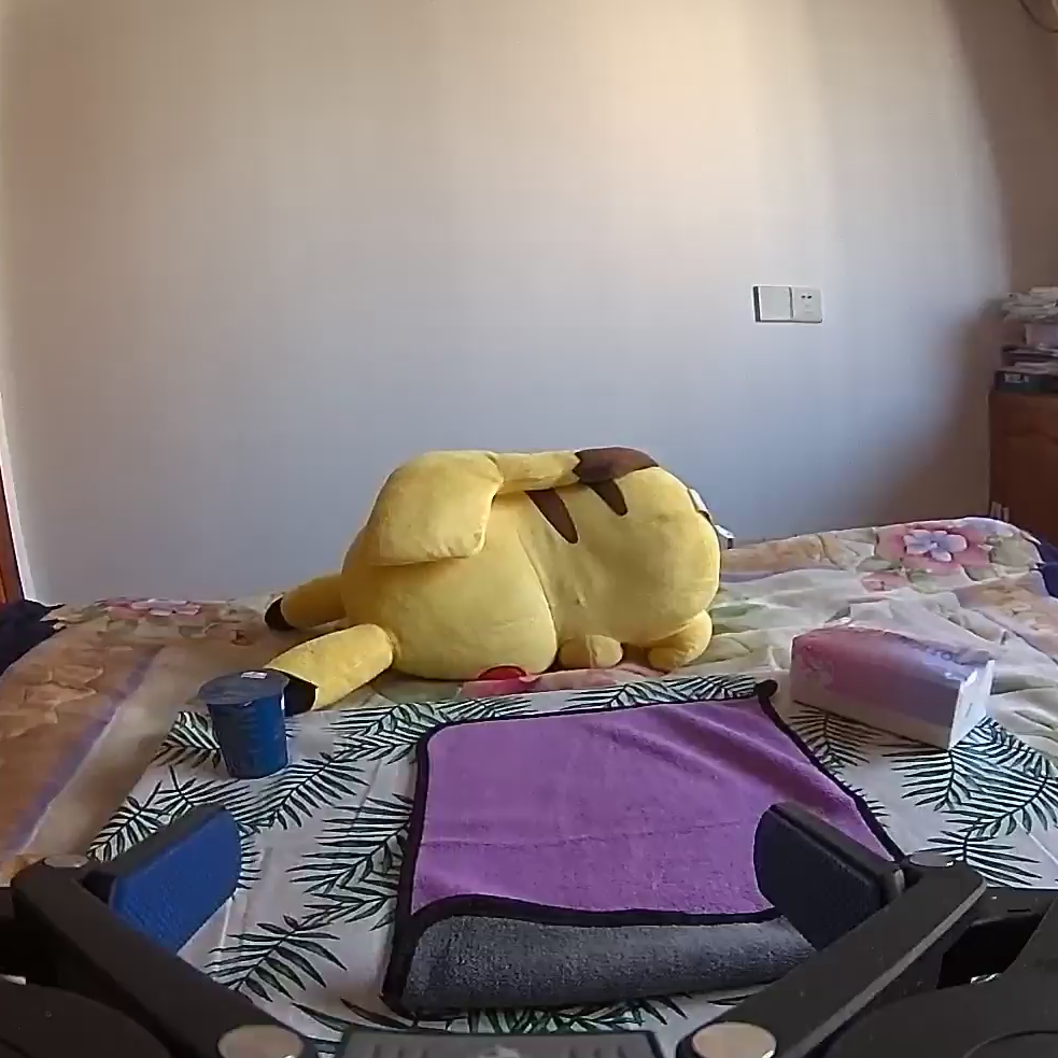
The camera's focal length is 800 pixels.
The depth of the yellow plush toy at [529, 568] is 76.0 centimeters.
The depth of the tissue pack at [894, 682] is 54.6 centimeters.
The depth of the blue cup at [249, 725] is 54.6 centimeters.
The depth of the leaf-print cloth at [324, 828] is 49.4 centimeters.
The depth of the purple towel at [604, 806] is 49.1 centimeters.
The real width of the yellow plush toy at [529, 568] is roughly 20.8 centimeters.
